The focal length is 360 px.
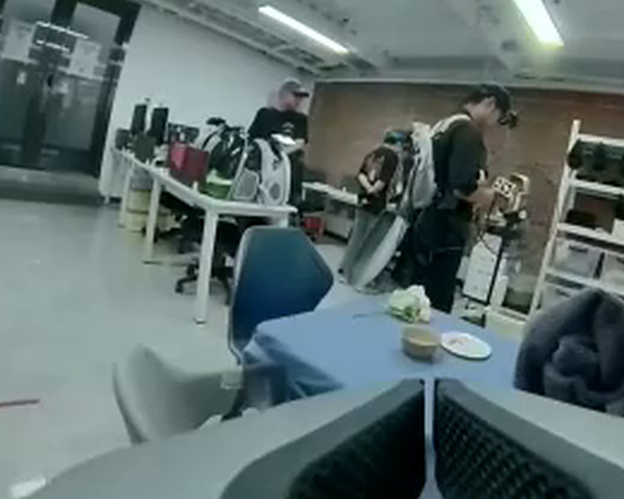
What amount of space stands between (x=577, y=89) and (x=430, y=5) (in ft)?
6.310

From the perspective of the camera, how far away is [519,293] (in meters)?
3.469

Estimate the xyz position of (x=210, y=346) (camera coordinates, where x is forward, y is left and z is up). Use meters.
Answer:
(2.137, 0.588, -0.550)

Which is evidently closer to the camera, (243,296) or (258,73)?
(243,296)

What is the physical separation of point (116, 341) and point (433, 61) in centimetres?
470.5

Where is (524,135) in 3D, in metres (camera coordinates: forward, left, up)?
(3.518, -2.391, 1.312)

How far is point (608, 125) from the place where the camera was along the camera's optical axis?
9.213 feet

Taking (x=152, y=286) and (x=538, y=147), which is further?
(x=538, y=147)

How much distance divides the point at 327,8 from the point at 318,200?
8.900 feet

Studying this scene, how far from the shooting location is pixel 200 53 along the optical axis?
16.287 feet

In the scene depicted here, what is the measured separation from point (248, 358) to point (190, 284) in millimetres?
2173

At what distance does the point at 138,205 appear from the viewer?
13.073ft

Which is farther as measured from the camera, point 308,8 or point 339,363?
point 308,8

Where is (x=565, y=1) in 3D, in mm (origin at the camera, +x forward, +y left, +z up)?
(2097, -2006, 2119)

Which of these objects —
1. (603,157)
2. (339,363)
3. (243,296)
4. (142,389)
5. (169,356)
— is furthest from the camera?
(603,157)

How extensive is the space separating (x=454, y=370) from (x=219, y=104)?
5.397 meters

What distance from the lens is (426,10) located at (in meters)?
3.216

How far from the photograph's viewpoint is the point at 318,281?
1.516 metres

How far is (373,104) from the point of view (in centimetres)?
511.3

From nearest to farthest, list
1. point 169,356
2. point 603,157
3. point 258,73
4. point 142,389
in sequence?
point 142,389, point 169,356, point 603,157, point 258,73

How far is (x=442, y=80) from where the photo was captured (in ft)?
13.806

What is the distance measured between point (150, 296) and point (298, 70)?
462.6 cm

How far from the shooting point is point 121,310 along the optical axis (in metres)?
2.315
